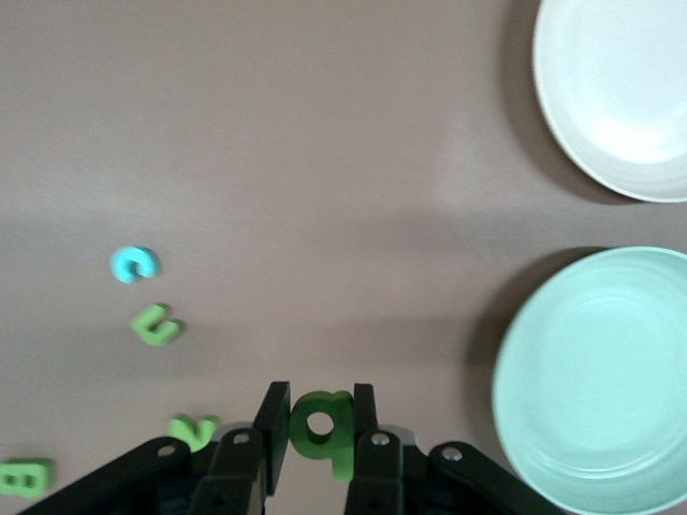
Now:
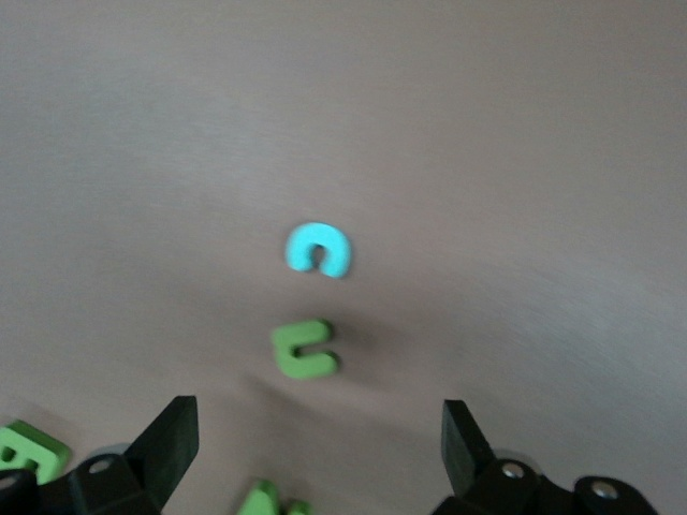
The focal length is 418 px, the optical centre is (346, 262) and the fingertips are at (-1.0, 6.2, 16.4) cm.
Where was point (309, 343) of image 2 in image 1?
[157, 320]
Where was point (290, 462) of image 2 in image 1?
[186, 394]
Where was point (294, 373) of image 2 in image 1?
[156, 341]
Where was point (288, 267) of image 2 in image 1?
[119, 281]
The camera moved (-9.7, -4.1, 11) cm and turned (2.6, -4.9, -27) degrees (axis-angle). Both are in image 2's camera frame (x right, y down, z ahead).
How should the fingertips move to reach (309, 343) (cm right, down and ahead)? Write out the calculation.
In image 1: (157, 320)
Lens distortion: small
Corrected for the turn = (157, 320) rotated by (-2.6, 4.9, 27) degrees = (187, 255)
Parallax in x = 187 - 309 = -122 px
Pixels from centre = 187 - 346 = -159 px
Depth = (focal length * move right - pixels from centre * move ahead) / parallax = (418 * (-9.7) - (-159) * 11) / (-122) = (-4054.6 - (-1749)) / (-122) = -2305.6 / (-122) = 18.9 cm
Right of the camera = (x - centre x) * depth / focal length = (309 - 346) * 18.9 / 418 = -1.7 cm
Down from the camera = (y - centre y) * depth / focal length = (343 - 262) * 18.9 / 418 = 3.7 cm
From the fingertips = (right, down, depth) - fingertips = (-1.7, 3.7, 18.9) - (-1.0, 6.2, 16.4) = (-0.7, -2.5, 2.5) cm
Between the fingers? no
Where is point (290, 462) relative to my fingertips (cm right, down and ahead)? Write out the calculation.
In image 1: (186, 394)
Lens distortion: small
Corrected for the turn = (186, 394) rotated by (-2.6, 4.9, 27) degrees = (178, 332)
Parallax in y = 332 - 462 = -130 px
Pixels from centre = 332 - 262 = 70 px
Depth = (focal length * move down - pixels from centre * move ahead) / parallax = (418 * (-4.1) - 70 * 11) / (-130) = (-1713.8 - 770) / (-130) = -2483.8 / (-130) = 19.1 cm
Right of the camera ~ -2.6 cm
Down from the camera ~ 9.3 cm
From the fingertips = (right, down, depth) - fingertips = (-2.6, 9.3, 19.1) - (-1.0, 6.2, 16.4) = (-1.6, 3.1, 2.7) cm
Between the fingers? no
